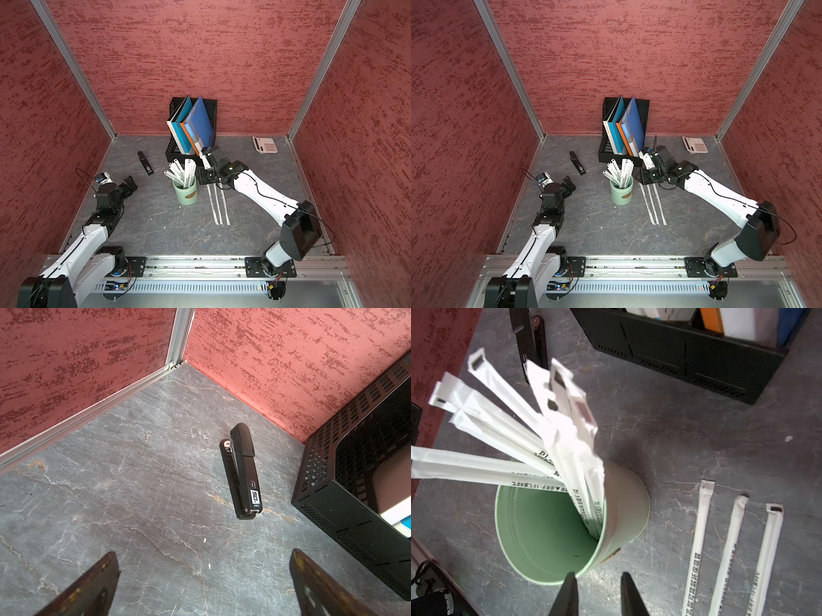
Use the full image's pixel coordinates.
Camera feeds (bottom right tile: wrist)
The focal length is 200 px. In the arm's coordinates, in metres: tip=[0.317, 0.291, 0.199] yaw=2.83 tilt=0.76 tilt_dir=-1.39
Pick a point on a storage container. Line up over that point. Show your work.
Storage container: at (535, 532)
Going straight down, the gripper lands at: (660, 541)
Offset right in the image ≈ -0.101 m
Offset up in the image ≈ 0.015 m
Image right, in the arm's axes = (cos(yaw), sin(yaw)) = (cos(2.83), sin(2.83)) = (-0.952, 0.307)
Image up, in the arm's axes = (-sin(yaw), cos(yaw)) = (-0.307, -0.952)
Move = offset right × image right + offset up × image up = -0.101 × (-0.952, 0.307) + 0.015 × (-0.307, -0.952) = (0.092, -0.045) m
New position = tip + move = (0.317, 0.291) + (0.092, -0.045) = (0.409, 0.246) m
Length of the move = √(0.092² + (-0.045)²) = 0.102 m
Lined up before moving (within 0.02 m)? 0.102 ≥ 0.02, so no
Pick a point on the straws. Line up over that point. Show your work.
Straws: at (459, 466)
Going straight down, the gripper lands at: (660, 541)
Offset right in the image ≈ -0.109 m
Offset up in the image ≈ 0.062 m
Image right, in the arm's axes = (cos(yaw), sin(yaw)) = (cos(2.83), sin(2.83)) = (-0.952, 0.307)
Image up, in the arm's axes = (-sin(yaw), cos(yaw)) = (-0.307, -0.952)
Move = offset right × image right + offset up × image up = -0.109 × (-0.952, 0.307) + 0.062 × (-0.307, -0.952) = (0.085, -0.092) m
New position = tip + move = (0.317, 0.291) + (0.085, -0.092) = (0.402, 0.199) m
Length of the move = √(0.085² + (-0.092)²) = 0.125 m
Lined up before moving (within 0.02 m)? 0.125 ≥ 0.02, so no
